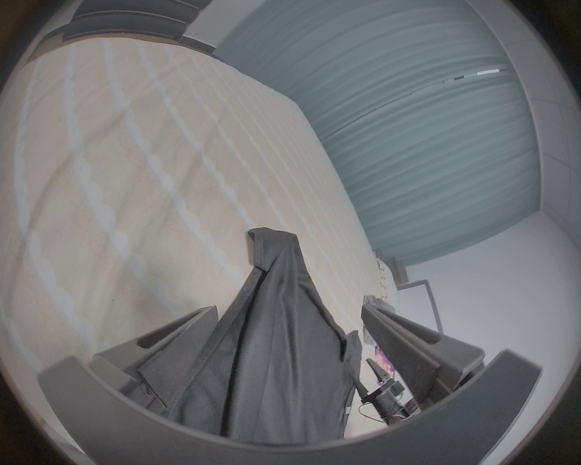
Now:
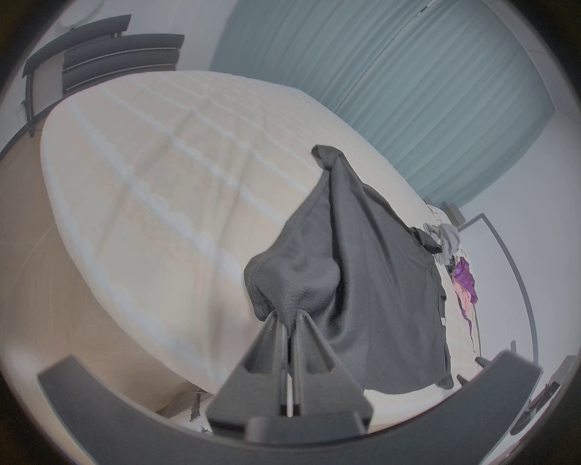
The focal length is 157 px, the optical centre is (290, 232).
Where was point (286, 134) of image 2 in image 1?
[220, 197]
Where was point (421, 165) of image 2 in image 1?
[386, 219]
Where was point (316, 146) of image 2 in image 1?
[256, 231]
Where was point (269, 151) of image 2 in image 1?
[165, 255]
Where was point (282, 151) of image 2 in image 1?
[191, 248]
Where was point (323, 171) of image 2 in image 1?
[251, 278]
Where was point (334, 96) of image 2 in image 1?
[329, 122]
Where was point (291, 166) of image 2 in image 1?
[195, 283]
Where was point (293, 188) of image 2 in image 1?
hidden
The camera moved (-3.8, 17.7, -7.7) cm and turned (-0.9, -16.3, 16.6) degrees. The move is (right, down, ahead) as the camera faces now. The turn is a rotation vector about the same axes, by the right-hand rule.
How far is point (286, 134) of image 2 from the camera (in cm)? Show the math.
In image 1: (220, 197)
Lens distortion: too large to triangulate
Estimated depth ≈ 29.9 cm
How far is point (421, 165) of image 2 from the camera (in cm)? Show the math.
In image 1: (386, 219)
Lens distortion: too large to triangulate
Estimated depth ≈ 118.8 cm
